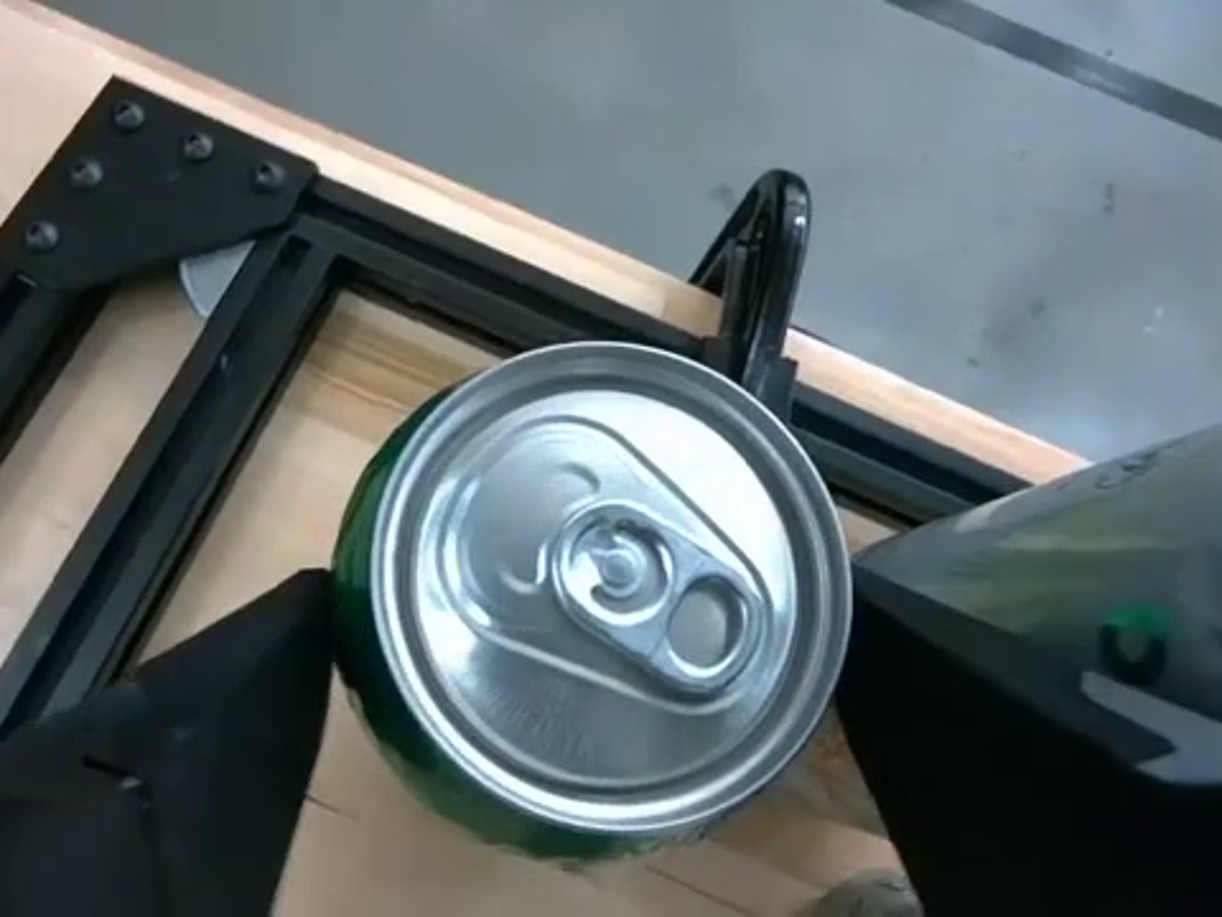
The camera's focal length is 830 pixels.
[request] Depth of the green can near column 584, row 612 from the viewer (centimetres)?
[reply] The camera is 9.3 cm from the green can near column 584, row 612.
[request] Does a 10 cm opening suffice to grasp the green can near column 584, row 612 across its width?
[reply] Yep
